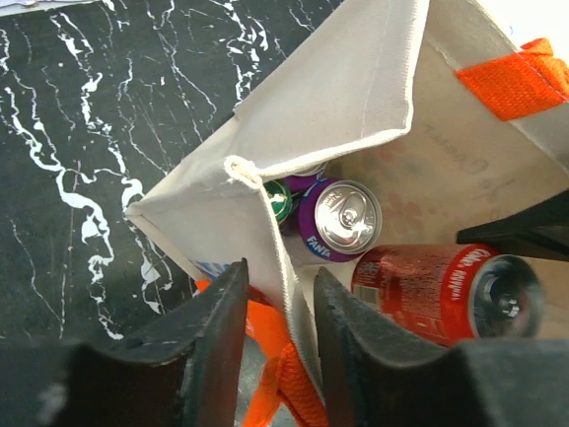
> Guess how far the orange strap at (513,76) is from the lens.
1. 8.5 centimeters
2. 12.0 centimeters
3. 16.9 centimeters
3
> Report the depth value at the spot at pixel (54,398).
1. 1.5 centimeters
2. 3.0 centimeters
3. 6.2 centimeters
2
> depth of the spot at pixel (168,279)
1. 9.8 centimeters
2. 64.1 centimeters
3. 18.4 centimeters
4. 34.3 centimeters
4
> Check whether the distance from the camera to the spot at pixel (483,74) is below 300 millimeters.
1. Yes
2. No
1
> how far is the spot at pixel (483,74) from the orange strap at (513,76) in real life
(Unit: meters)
0.012 meters.
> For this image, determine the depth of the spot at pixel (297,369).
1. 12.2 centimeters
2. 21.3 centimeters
1
